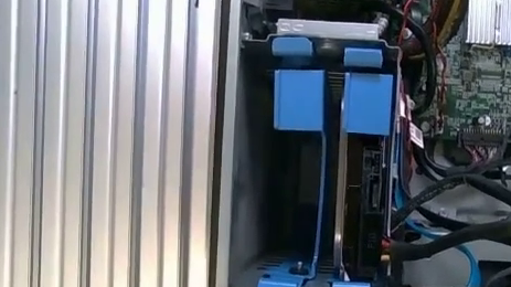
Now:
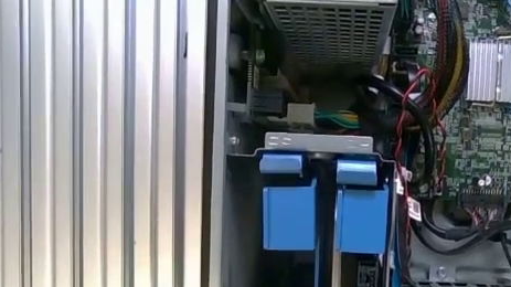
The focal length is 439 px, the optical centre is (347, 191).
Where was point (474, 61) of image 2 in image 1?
[473, 4]
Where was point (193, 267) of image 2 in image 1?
[200, 206]
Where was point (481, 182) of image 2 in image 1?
[481, 121]
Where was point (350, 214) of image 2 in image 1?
[356, 96]
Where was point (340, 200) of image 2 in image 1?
[347, 83]
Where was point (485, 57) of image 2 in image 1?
[484, 2]
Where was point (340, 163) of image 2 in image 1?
[347, 50]
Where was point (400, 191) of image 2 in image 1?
[402, 113]
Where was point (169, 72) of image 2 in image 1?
[181, 18]
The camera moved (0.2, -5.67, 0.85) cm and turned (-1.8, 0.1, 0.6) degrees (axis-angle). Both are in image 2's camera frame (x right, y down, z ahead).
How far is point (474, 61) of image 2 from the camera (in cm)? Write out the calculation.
Match in image 1: (473, 4)
Lens distortion: small
With the camera's turn undone = (473, 4) rotated by (1.8, -0.1, -0.6) degrees = (472, -14)
Parallax in y = -14 − 61 = -75 px
Pixels from centre = -14 − 191 = -205 px
Depth = (focal length × move down − pixels from centre × move ahead) ÷ parallax = (439 × (-5.67) − (-205) × 0.85) ÷ (-75) = (-2489.13 − (-174.25)) ÷ (-75) = -2314.88 ÷ (-75) = 30.9 cm
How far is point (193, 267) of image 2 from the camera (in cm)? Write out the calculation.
Match in image 1: (200, 206)
Lens distortion: small
With the camera's turn undone = (200, 206) rotated by (1.8, -0.1, -0.6) degrees = (199, 194)
Parallax in y = 194 − 267 = -73 px
Pixels from centre = 194 − 191 = 3 px
Depth = (focal length × move down − pixels from centre × move ahead) ÷ parallax = (439 × (-5.67) − 3 × 0.85) ÷ (-73) = (-2489.13 − 2.55) ÷ (-73) = -2491.68 ÷ (-73) = 34.1 cm
